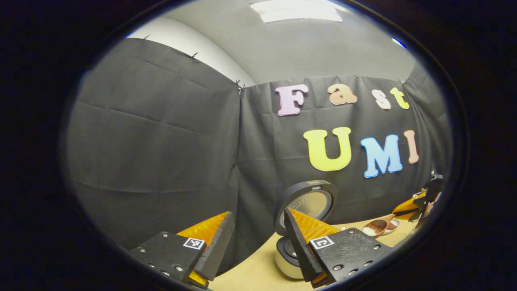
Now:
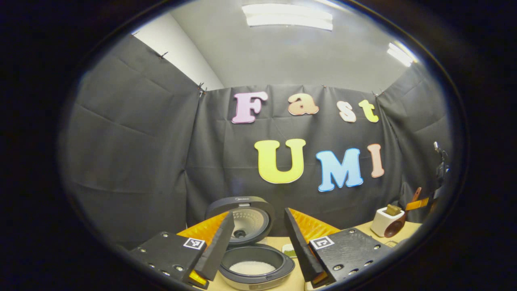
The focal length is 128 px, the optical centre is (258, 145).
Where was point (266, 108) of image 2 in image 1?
[309, 100]
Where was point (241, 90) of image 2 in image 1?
[281, 84]
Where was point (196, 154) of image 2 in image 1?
[246, 148]
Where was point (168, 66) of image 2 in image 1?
[202, 65]
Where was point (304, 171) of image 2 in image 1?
[352, 157]
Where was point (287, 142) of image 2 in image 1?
[334, 130]
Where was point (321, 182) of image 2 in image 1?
[367, 168]
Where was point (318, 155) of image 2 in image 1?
[362, 142]
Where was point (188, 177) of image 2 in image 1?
[239, 171]
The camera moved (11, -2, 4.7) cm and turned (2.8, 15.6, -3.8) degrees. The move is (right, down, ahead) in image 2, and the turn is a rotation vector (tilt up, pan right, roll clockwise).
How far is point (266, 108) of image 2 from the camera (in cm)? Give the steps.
In image 1: (309, 100)
Lens distortion: too large to triangulate
Estimated depth ≈ 101.0 cm
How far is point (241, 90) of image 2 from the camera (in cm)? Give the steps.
In image 1: (281, 84)
Lens distortion: too large to triangulate
Estimated depth ≈ 113.0 cm
